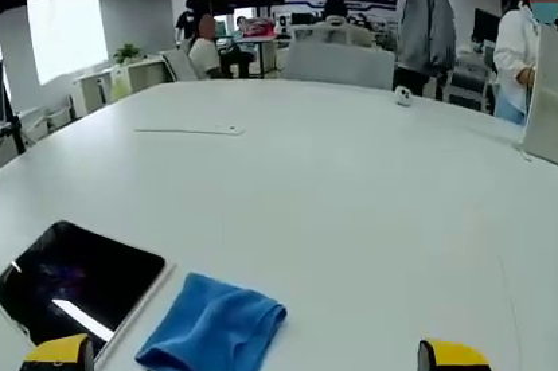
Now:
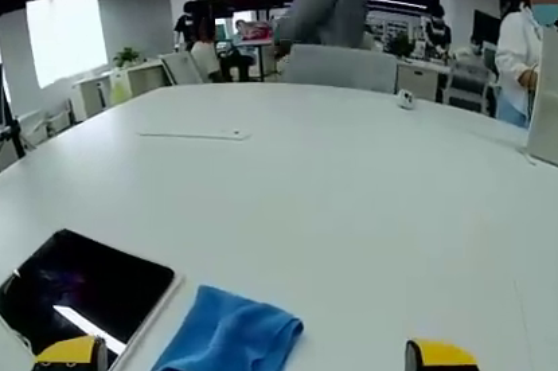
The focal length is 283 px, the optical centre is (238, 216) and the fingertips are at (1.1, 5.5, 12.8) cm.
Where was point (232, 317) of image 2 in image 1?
[218, 302]
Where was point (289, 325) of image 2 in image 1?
[272, 312]
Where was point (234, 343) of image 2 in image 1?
[218, 327]
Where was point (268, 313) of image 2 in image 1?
[252, 300]
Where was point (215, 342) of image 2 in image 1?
[200, 325]
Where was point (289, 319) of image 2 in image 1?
[273, 305]
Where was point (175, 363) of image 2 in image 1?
[161, 344]
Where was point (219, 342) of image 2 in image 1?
[204, 325]
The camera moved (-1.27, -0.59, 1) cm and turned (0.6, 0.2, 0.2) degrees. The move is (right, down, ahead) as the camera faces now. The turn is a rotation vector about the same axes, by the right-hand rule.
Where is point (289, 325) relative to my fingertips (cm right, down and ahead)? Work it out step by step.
Match in image 1: (272, 312)
Lens distortion: too large to triangulate
Depth by eye ~ 20.8 cm
Right of the camera ~ 4.0 cm
Down from the camera ~ 8.6 cm
From the fingertips = (right, down, depth) - fingertips = (4.0, 8.6, 20.8) - (1.1, 5.5, 12.8) = (2.9, 3.1, 8.0) cm
Is that point where the fingertips would close? no
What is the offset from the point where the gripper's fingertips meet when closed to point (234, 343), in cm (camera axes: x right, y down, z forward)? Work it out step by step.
Match in image 1: (218, 327)
Lens distortion: small
Without the rotation = (218, 327) rotated by (-0.6, -0.2, -0.2) degrees = (217, 331)
Shift in x = 217 - 234 = -17 px
Pixels from centre = 217 - 238 = -21 px
Depth = (focal length * move right - pixels from centre * move ahead) / shift = (283 * (-1.27) - (-21) * 1) / (-17) = (-359.41 - (-21)) / (-17) = -338.41 / (-17) = 19.9 cm
Right of the camera ~ -0.3 cm
Down from the camera ~ 9.6 cm
From the fingertips = (right, down, depth) - fingertips = (-0.3, 9.6, 19.9) - (1.1, 5.5, 12.8) = (-1.4, 4.1, 7.1) cm
Is that point where the fingertips would close? no
